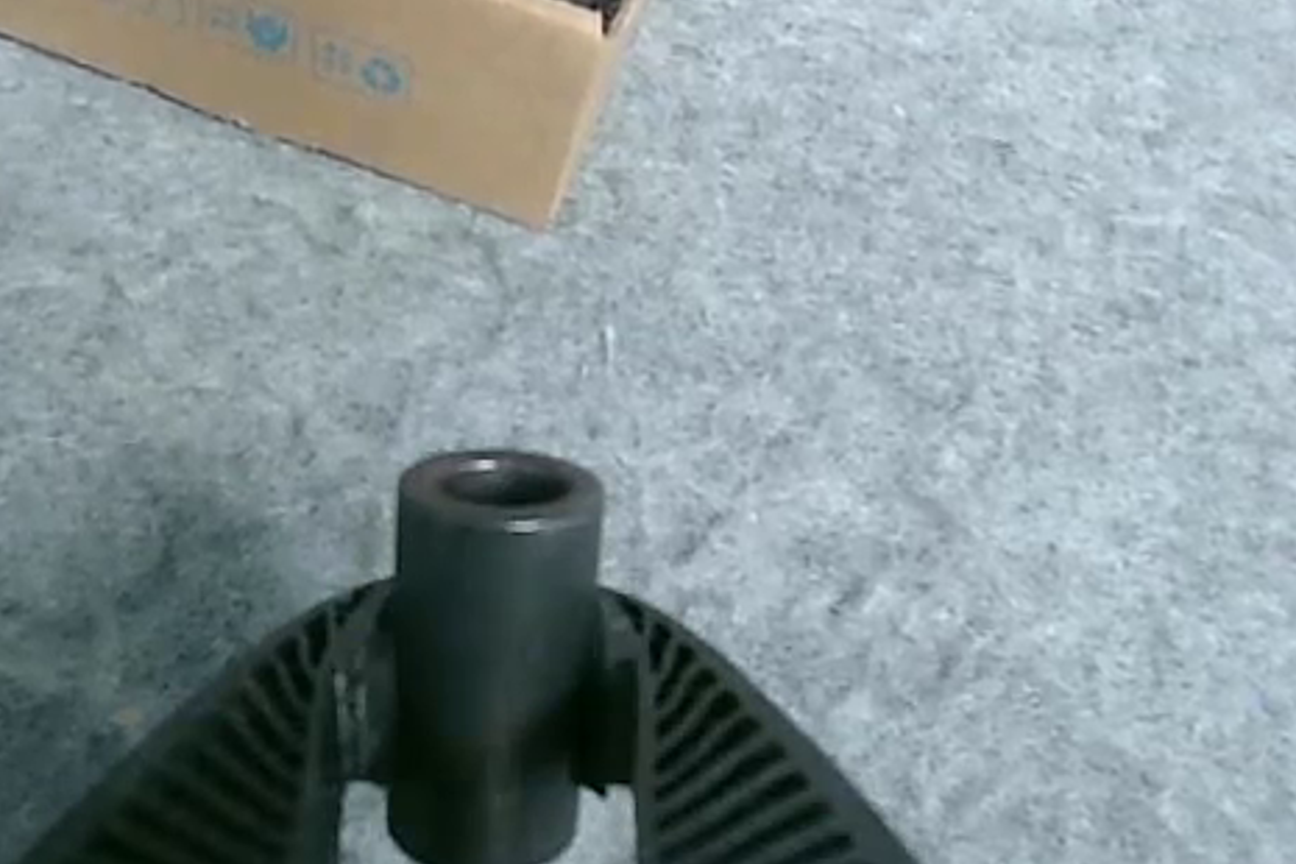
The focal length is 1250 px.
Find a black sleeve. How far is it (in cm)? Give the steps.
Pixel: (494, 550)
Endpoints: (397, 659), (592, 667)
Span in the image = √((592 - 397)² + (667 - 659)²) = 195 px
Actual span ≈ 1.8 cm
Depth = focal length · actual span / span in the image = 1250 · 1.8 / 195 = 11.5 cm
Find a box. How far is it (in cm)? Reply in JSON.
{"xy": [196, 20], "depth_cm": 23.4}
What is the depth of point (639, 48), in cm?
29.3
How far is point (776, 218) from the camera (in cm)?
26.7
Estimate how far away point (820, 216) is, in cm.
27.0
